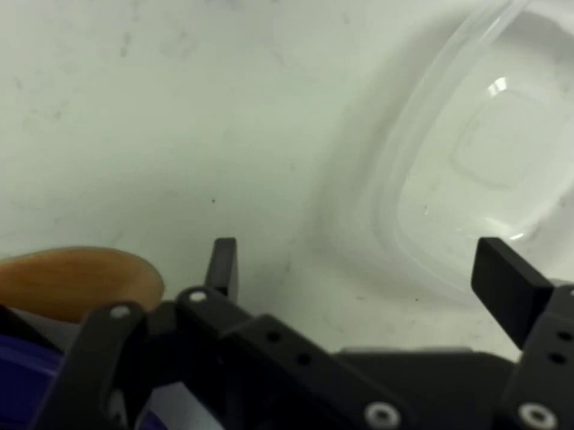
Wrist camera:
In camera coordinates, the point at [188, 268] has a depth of 28.5cm.
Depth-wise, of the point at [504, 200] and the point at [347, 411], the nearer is the point at [347, 411].
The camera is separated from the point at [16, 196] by 25.1cm.
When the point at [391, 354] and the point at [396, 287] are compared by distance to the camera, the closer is the point at [391, 354].
